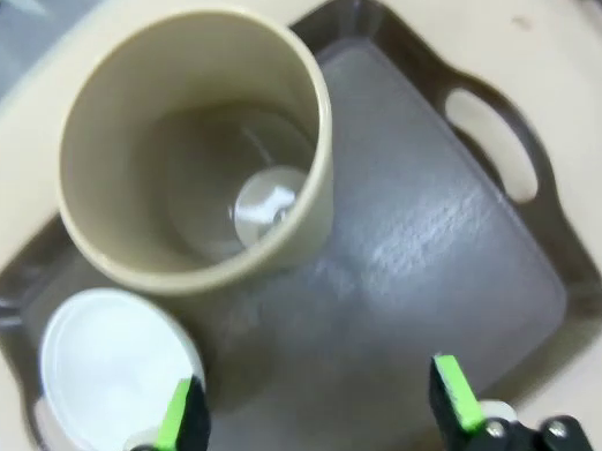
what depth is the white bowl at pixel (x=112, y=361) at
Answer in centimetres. roughly 23.4 cm
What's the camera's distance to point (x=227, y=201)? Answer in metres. roughly 0.252 m
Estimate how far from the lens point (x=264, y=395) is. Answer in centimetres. roughly 25.6 cm
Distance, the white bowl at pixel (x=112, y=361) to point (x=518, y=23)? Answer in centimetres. roughly 38.7 cm
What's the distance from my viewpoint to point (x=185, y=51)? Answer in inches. roughly 5.6 in
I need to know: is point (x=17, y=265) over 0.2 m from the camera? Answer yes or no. yes
